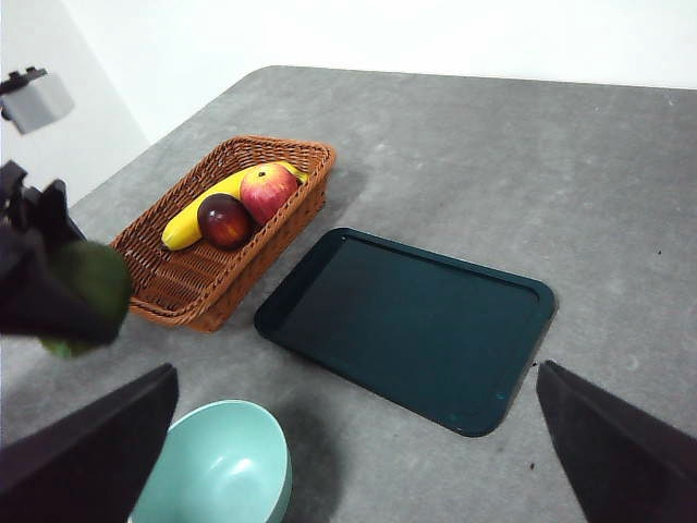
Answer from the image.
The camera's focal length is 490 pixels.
How far from the tips of my gripper is the dark tray near (408, 328)? Tell me briefly.
=> 13.7 inches away.
